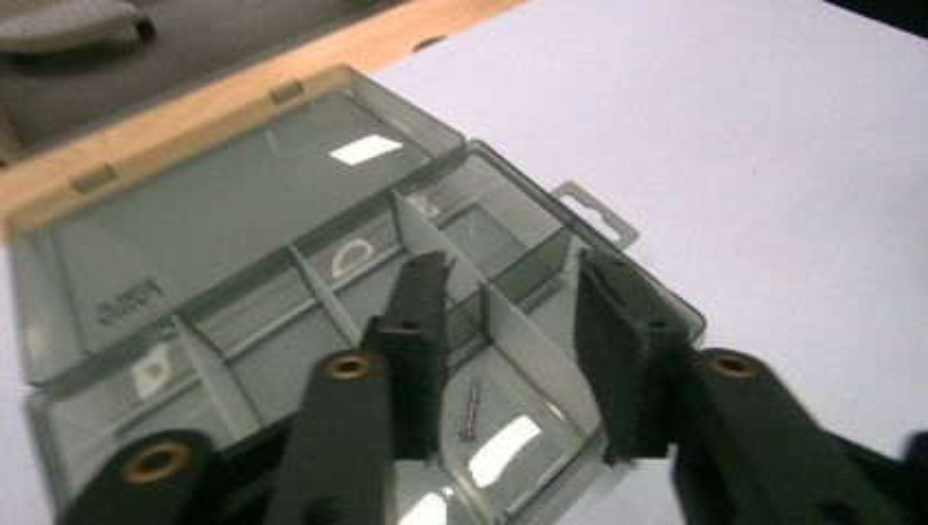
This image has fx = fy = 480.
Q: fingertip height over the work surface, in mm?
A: 92
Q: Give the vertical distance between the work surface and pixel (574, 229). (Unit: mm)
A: 37
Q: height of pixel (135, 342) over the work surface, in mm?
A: 36
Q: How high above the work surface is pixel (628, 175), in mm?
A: 0
